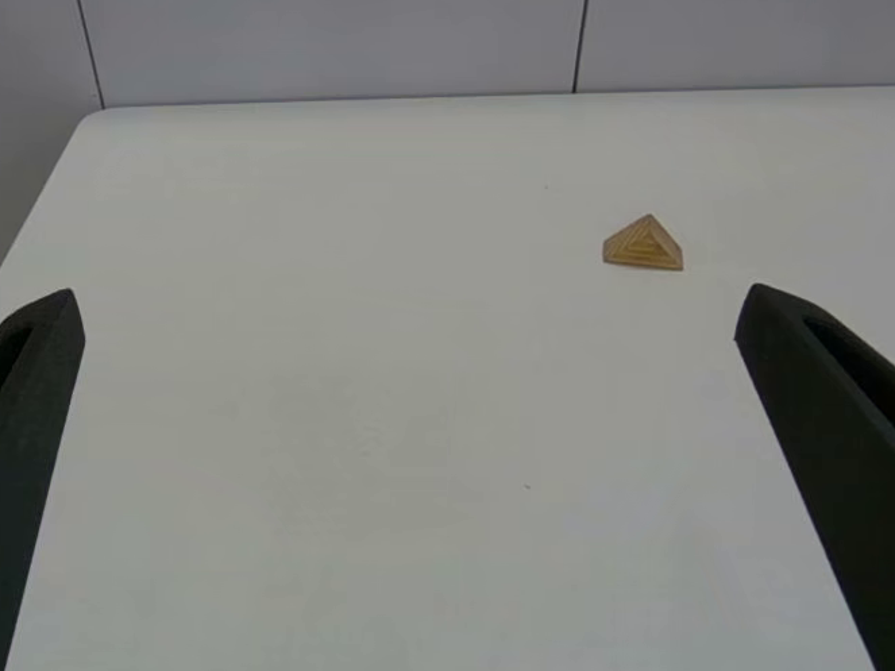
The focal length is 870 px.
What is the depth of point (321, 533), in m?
0.393
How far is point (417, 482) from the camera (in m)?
0.415
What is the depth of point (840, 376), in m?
0.097
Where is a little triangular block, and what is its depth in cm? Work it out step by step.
Location: (644, 247)
Edges: (610, 236), (676, 243)
Size in pixels = sqrt((676 - 610)**2 + (243 - 236)**2) = 66 px
True size ~ 4.0 cm
Distance from the camera = focal length * true size / size in pixels = 870 * 4.0 / 66 = 52.7 cm
